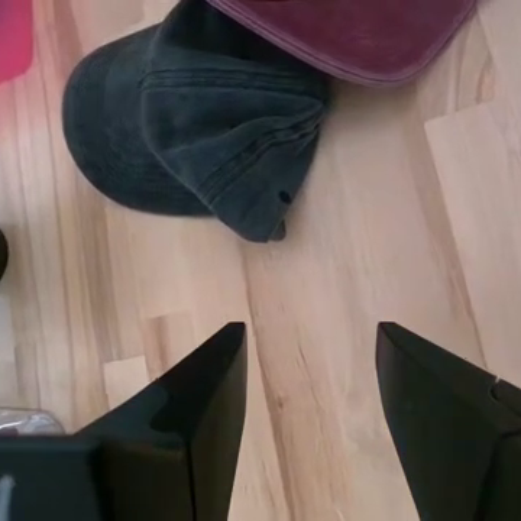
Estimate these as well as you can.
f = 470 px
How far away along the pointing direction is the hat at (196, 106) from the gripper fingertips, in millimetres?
209 mm
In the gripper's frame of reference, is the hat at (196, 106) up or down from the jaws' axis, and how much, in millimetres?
up by 49 mm
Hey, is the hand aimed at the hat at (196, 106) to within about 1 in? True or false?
false
